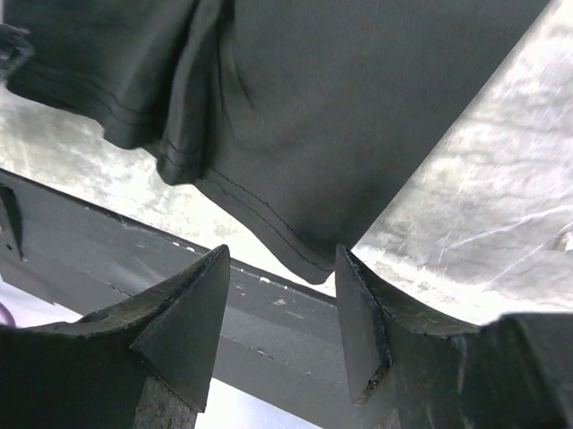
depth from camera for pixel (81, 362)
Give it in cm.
5.0
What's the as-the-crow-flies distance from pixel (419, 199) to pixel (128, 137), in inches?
5.3
